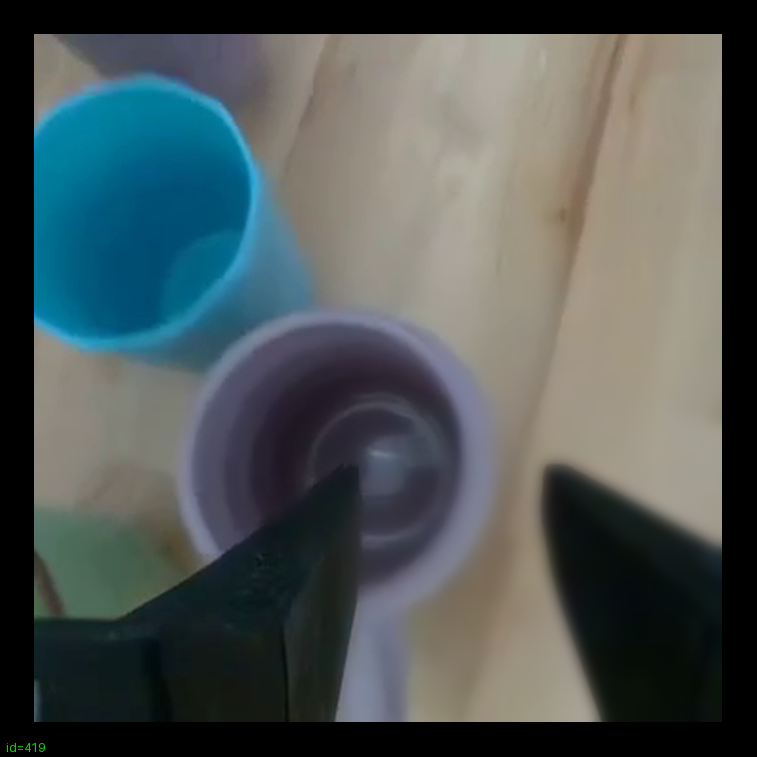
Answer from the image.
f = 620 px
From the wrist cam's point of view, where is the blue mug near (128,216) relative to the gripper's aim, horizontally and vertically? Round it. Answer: left 11cm, up 3cm
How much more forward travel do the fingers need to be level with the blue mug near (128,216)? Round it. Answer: approx. 14cm
